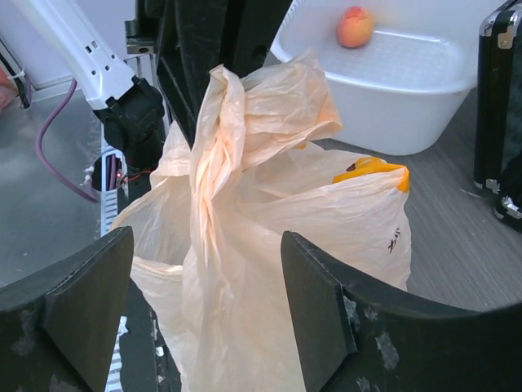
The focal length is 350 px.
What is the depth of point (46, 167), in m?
0.628
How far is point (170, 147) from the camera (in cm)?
24.8
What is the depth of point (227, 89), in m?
0.165
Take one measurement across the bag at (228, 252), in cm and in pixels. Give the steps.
True size: about 16.8 cm
Edge pixels: (156, 312), (352, 153)
Size in the image = sqrt((352 - 156)^2 + (312 - 153)^2) = 252 px
